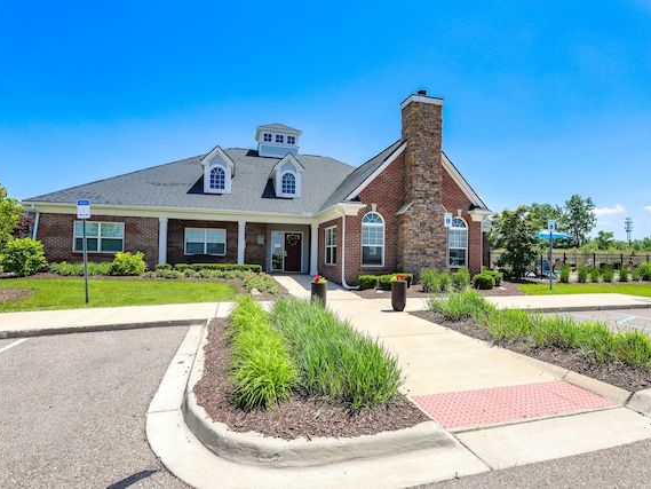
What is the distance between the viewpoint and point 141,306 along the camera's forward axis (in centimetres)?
1008

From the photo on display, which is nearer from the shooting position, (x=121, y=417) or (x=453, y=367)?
(x=121, y=417)

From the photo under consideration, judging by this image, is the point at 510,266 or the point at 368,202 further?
the point at 510,266

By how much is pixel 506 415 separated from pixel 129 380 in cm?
453

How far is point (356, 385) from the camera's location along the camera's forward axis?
361 centimetres

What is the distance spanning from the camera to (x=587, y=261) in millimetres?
30107

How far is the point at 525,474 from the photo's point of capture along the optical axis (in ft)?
9.20

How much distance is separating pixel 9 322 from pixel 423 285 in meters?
12.0

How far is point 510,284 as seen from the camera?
1710cm

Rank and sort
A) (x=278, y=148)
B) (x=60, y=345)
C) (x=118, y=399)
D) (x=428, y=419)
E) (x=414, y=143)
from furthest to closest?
(x=278, y=148) → (x=414, y=143) → (x=60, y=345) → (x=118, y=399) → (x=428, y=419)

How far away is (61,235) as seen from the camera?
17.4 metres

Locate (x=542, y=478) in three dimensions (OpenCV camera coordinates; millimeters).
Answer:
(1612, 1729, 2767)

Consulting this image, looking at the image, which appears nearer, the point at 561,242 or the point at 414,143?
the point at 414,143

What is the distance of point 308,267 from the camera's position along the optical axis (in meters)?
21.2

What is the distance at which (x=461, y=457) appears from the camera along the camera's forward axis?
3.03 metres

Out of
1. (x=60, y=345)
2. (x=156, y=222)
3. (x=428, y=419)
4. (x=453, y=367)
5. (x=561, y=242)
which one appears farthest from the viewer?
(x=561, y=242)

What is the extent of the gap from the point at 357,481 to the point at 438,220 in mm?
13913

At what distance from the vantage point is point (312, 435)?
309cm

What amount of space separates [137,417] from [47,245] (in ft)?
56.8

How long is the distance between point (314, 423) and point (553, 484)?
1.84 metres

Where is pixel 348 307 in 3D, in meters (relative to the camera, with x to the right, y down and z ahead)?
(0.66, 1.80, 10.67)

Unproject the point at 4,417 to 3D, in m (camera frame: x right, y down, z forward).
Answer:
(-3.29, 1.76, 3.79)

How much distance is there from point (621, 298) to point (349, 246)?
977 cm
